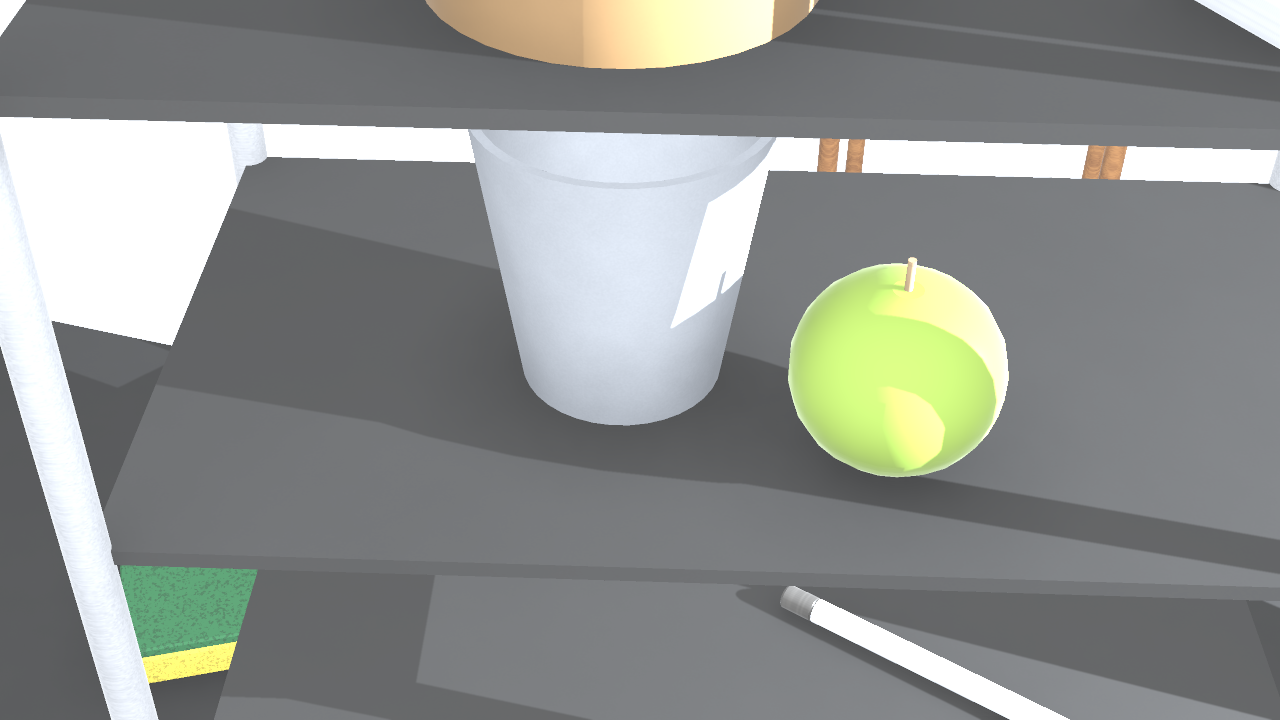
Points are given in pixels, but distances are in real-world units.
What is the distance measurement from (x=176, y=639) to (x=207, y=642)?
1.5cm

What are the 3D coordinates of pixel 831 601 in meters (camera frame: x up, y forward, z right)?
(-0.095, 0.646, 0.076)

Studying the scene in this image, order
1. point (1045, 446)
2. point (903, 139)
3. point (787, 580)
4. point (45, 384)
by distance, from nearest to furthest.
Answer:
1. point (903, 139)
2. point (45, 384)
3. point (787, 580)
4. point (1045, 446)

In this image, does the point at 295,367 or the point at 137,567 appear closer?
the point at 295,367

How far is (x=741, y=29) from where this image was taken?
386mm

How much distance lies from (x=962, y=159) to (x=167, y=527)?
2.472 meters

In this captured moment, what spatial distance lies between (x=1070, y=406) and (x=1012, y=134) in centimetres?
17.0

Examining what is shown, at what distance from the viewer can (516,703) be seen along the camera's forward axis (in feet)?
1.984

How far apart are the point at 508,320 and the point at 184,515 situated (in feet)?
0.422

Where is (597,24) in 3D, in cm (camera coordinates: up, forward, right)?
(7.7, 37.6, -1.0)

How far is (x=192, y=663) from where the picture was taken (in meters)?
0.799

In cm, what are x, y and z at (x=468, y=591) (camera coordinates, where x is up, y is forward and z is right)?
(-9.2, 64.8, -6.8)

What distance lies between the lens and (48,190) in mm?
2701

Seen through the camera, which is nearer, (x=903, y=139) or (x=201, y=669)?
(x=903, y=139)

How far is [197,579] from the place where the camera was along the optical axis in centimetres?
82.3

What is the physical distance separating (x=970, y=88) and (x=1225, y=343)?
210 millimetres

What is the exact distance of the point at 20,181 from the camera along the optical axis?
2721mm

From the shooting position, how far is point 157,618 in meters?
0.802

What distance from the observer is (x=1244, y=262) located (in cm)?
57.8

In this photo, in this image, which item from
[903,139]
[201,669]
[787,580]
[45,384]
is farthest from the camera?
[201,669]

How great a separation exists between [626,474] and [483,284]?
4.24 inches

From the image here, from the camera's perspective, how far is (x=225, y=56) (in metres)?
0.385
